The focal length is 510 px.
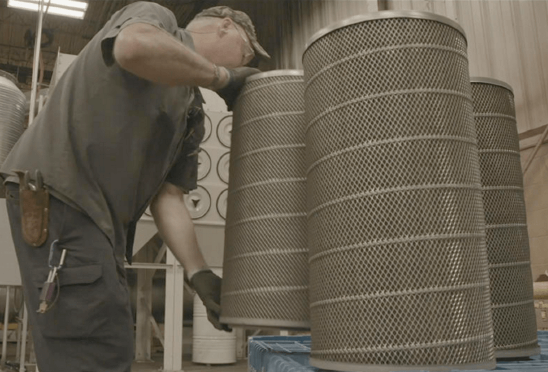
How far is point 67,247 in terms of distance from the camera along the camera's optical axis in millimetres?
1388

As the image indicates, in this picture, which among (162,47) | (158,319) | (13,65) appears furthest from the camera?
(13,65)

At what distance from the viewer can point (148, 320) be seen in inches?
261

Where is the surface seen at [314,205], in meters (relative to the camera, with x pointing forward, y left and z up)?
(1.18, -0.09, -0.05)

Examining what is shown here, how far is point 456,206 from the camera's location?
104cm

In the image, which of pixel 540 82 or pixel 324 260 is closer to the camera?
pixel 324 260

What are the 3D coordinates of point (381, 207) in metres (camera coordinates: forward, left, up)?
(1.04, -0.22, -0.04)

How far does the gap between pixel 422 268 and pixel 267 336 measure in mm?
1028

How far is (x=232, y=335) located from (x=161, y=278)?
74.1 inches

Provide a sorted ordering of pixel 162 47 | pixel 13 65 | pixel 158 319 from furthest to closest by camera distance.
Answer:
1. pixel 13 65
2. pixel 158 319
3. pixel 162 47

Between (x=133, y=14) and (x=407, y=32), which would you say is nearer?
(x=407, y=32)

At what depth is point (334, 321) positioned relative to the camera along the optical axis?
107cm

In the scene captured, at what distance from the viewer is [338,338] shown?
106cm

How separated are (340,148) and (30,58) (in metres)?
12.6

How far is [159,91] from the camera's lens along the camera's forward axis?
1.51 metres

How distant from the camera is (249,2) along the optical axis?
9.35 m

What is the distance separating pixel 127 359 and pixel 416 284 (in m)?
0.84

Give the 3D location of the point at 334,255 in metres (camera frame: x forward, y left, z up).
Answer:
(1.09, -0.13, -0.15)

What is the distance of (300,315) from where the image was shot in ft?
4.45

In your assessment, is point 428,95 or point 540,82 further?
point 540,82

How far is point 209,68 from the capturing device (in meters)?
1.41

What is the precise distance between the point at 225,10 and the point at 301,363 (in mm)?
1123

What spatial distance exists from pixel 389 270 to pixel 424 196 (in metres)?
0.16
